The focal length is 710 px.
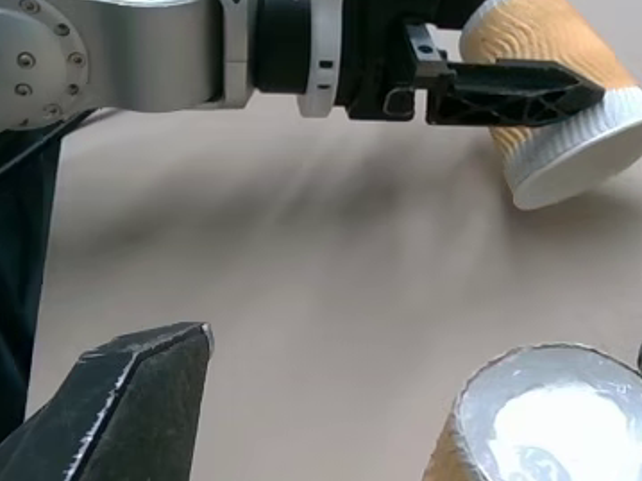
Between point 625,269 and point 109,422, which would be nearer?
point 109,422

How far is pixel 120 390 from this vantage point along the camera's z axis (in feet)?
0.234

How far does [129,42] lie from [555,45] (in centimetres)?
17.5

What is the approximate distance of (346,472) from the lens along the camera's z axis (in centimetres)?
23.1

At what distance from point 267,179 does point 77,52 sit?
4.50 inches

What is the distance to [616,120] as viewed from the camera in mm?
286

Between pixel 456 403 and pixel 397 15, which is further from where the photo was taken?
pixel 397 15

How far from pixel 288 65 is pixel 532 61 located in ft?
0.319

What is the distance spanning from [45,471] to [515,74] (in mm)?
256

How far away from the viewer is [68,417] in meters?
0.067

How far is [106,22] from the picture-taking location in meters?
0.259

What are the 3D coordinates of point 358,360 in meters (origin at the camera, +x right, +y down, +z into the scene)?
(0.015, 0.046, 0.270)

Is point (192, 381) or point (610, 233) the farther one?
point (610, 233)

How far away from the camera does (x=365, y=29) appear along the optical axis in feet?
0.917

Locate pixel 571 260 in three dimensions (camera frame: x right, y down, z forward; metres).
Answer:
(0.113, 0.009, 0.312)

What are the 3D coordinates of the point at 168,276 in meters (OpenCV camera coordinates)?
(-0.064, 0.016, 0.306)

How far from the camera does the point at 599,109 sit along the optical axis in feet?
0.956

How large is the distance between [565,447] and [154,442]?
105 millimetres

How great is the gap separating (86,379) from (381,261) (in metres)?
0.245

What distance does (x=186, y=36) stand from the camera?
0.881 ft

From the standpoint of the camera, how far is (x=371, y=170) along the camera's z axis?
0.361 metres

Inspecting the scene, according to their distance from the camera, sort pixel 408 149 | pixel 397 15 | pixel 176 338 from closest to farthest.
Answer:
1. pixel 176 338
2. pixel 397 15
3. pixel 408 149

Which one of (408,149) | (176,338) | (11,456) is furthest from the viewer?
(408,149)
